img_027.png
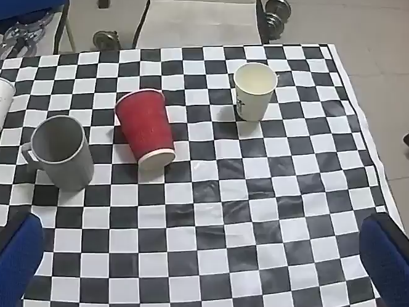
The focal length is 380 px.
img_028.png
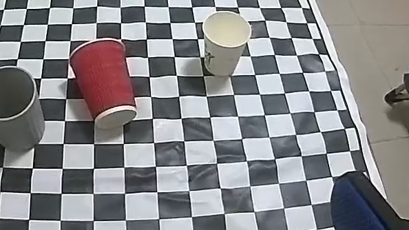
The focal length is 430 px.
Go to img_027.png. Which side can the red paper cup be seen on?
left
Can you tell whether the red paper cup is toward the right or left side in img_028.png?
left
